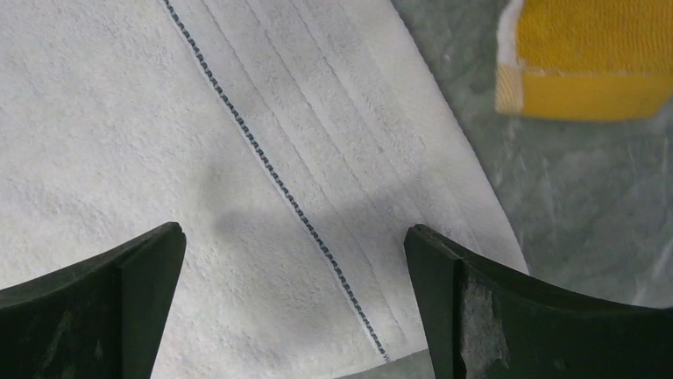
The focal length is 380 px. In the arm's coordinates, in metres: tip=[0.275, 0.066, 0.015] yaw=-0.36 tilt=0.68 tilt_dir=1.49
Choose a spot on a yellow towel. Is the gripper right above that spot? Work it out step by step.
Yellow towel: at (584, 69)
Going straight down, the gripper lands at: (301, 225)
Gap right in the picture ≈ 0.093 m
Gap up in the picture ≈ 0.061 m
Picture right, in the arm's axes = (cos(yaw), sin(yaw)) = (cos(-0.36), sin(-0.36)) = (0.936, -0.352)
Picture up, in the arm's axes = (-sin(yaw), cos(yaw)) = (0.352, 0.936)
Move = gap right × picture right + gap up × picture up = 0.093 × (0.936, -0.352) + 0.061 × (0.352, 0.936) = (0.109, 0.024) m
New position = tip + move = (0.275, 0.066) + (0.109, 0.024) = (0.384, 0.090) m
Length of the move = √(0.109² + 0.024²) = 0.112 m
Lined up (within 0.02 m)? 0.112 ≥ 0.02, so no
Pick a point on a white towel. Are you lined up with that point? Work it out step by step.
White towel: at (244, 118)
Going straight down, the gripper lands at: (301, 225)
Gap right in the picture ≈ -0.024 m
Gap up in the picture ≈ 0.044 m
Picture right, in the arm's axes = (cos(yaw), sin(yaw)) = (cos(-0.36), sin(-0.36)) = (0.936, -0.352)
Picture up, in the arm's axes = (-sin(yaw), cos(yaw)) = (0.352, 0.936)
Move = gap right × picture right + gap up × picture up = -0.024 × (0.936, -0.352) + 0.044 × (0.352, 0.936) = (-0.007, 0.050) m
New position = tip + move = (0.275, 0.066) + (-0.007, 0.050) = (0.268, 0.116) m
Length of the move = √((-0.007)² + 0.050²) = 0.050 m
Lined up (within 0.02 m)? 0.050 ≥ 0.02, so no
